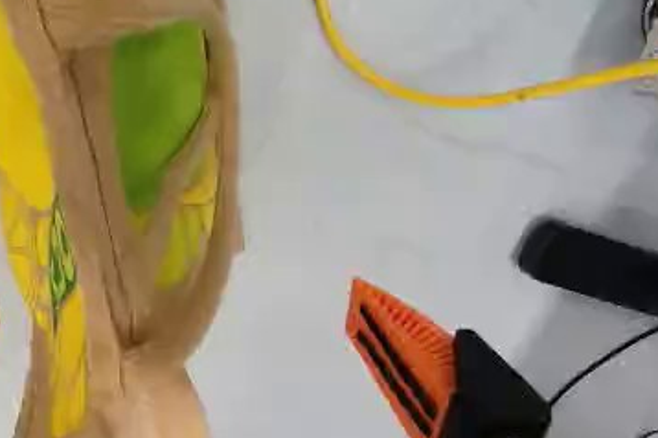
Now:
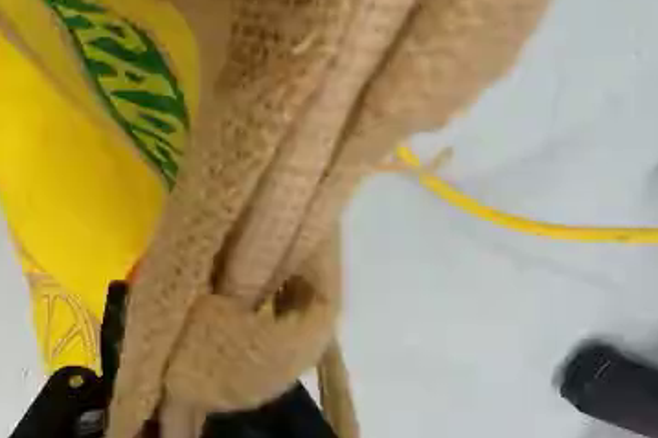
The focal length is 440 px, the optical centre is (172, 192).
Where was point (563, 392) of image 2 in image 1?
[521, 266]
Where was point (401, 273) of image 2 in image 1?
[362, 162]
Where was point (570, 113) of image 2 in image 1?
[491, 7]
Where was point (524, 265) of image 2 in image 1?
[470, 148]
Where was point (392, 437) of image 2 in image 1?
hidden
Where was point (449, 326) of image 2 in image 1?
[410, 209]
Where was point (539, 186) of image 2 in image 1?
[472, 75]
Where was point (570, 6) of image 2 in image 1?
out of view
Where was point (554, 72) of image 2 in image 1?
out of view
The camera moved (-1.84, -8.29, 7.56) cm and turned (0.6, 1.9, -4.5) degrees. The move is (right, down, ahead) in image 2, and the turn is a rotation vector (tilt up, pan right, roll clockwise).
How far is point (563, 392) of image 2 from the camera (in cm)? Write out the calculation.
Same point in image 1: (521, 266)
Lens distortion: too large to triangulate
Estimated depth ≈ 43.1 cm
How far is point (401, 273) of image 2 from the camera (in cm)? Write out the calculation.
Same point in image 1: (362, 162)
Lens distortion: small
With the camera's turn undone = (362, 162) rotated by (-0.6, -1.9, 4.5) degrees = (346, 181)
Shift in y = 181 - 273 = -92 px
Pixels from centre = 181 - 192 = -11 px
Depth = (focal length · move down - pixels from centre · move ahead) / shift = (440 · (-8.29) - (-11) · 7.56) / (-92) = (-3647.6 - (-83.16)) / (-92) = -3564.44 / (-92) = 38.7 cm
